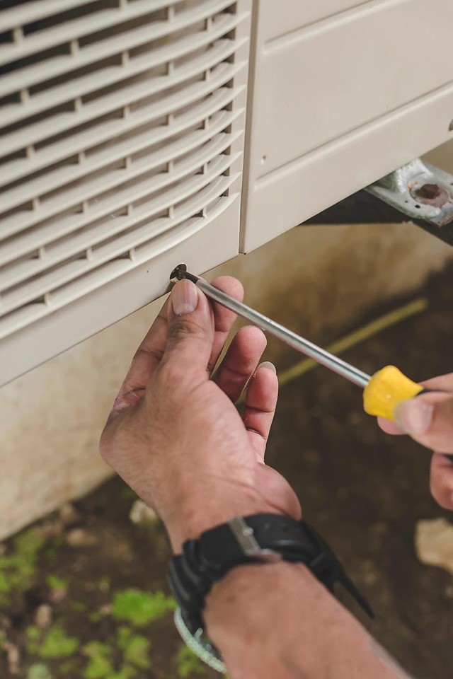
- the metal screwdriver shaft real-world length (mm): 124
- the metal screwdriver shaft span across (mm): 7
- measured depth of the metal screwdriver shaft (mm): 586
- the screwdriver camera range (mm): 551
